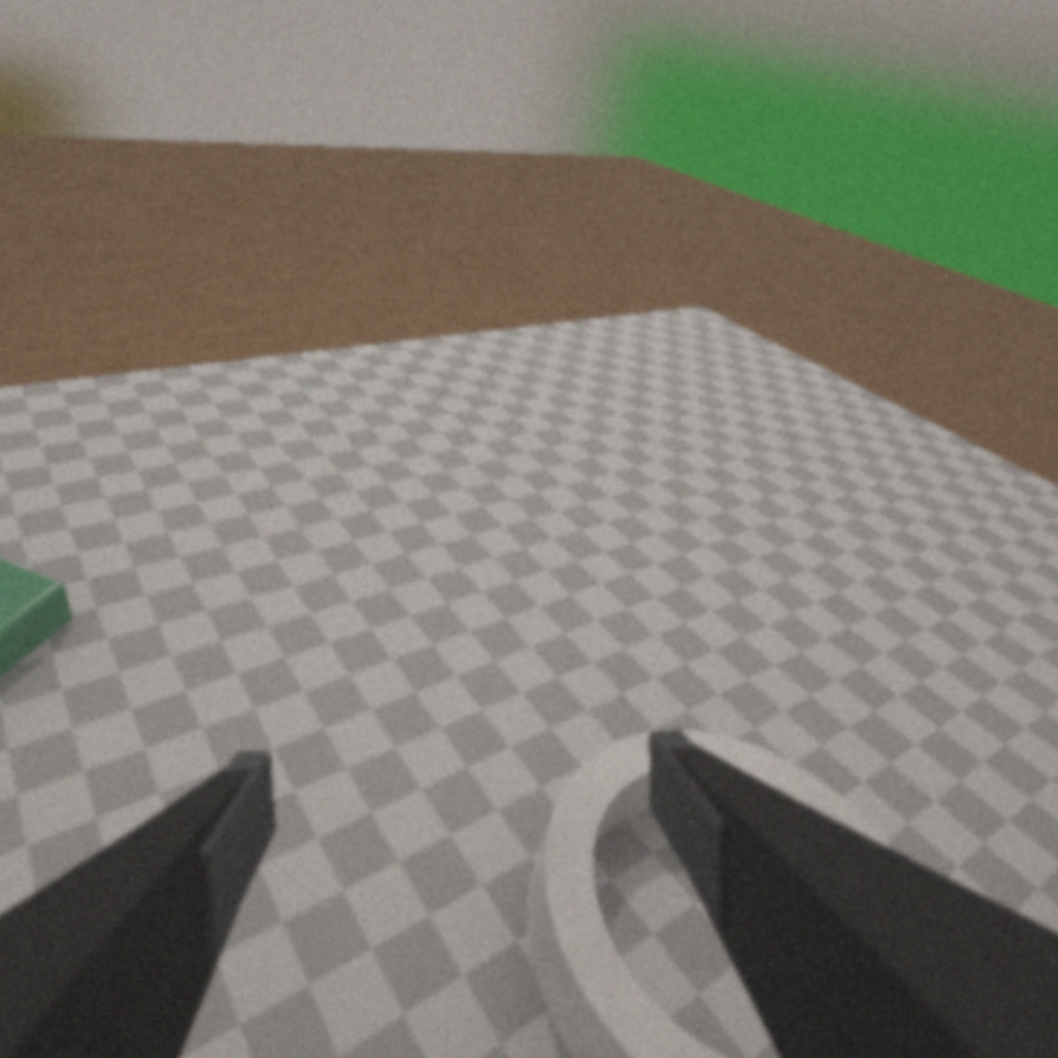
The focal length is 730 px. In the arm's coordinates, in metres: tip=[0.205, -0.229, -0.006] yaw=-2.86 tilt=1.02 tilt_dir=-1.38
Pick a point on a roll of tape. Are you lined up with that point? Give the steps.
Roll of tape: at (615, 1015)
Going straight down, the gripper lands at: (422, 960)
Offset right in the image ≈ 0.039 m
Offset up in the image ≈ -0.021 m
Image right, in the arm's axes = (cos(yaw), sin(yaw)) = (cos(-2.86), sin(-2.86)) = (-0.961, -0.278)
Image up, in the arm's axes = (-sin(yaw), cos(yaw)) = (0.278, -0.961)
Move = offset right * image right + offset up * image up = 0.039 * (-0.961, -0.278) + (-0.021) * (0.278, -0.961) = (-0.043, 0.009) m
Target = tip + move = (0.205, -0.229) + (-0.043, 0.009) = (0.162, -0.220) m
Distance to move = sqrt((-0.043)^2 + 0.009^2) = 0.044 m
Lined up (within 0.02 m)? 0.044 >= 0.02, so no
